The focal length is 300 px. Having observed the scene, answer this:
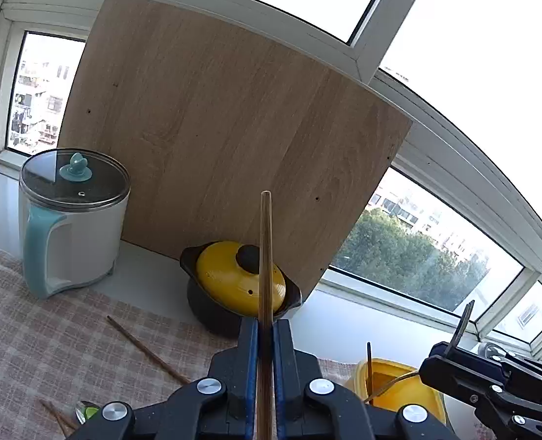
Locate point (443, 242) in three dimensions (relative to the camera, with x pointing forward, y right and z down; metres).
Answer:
(0.716, 0.460, 0.050)

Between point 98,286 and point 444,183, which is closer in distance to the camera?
point 98,286

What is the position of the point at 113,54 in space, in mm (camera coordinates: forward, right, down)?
(380, -242, -268)

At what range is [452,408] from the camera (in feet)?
1.430

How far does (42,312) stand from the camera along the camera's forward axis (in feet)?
1.019

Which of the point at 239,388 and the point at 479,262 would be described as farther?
the point at 479,262

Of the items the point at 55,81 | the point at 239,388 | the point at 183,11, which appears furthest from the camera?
the point at 55,81

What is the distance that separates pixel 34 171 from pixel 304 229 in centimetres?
44.6

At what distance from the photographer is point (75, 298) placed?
360mm

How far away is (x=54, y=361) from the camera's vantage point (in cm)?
26.9

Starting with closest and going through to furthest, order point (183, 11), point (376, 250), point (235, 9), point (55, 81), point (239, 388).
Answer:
point (239, 388), point (183, 11), point (235, 9), point (55, 81), point (376, 250)

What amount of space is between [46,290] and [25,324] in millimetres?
59

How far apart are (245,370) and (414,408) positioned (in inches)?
2.04

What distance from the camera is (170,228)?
515 mm

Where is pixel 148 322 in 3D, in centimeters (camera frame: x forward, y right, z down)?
(39.4, -17.8, 14.5)

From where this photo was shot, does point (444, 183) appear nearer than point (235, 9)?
No

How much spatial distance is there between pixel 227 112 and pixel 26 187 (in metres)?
0.306

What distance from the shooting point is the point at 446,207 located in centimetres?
66.5

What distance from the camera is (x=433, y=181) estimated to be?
0.558 m

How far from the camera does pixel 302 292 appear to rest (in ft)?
1.966

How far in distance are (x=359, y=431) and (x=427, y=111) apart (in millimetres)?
624

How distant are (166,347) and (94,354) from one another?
0.339ft

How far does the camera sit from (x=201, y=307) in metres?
0.418
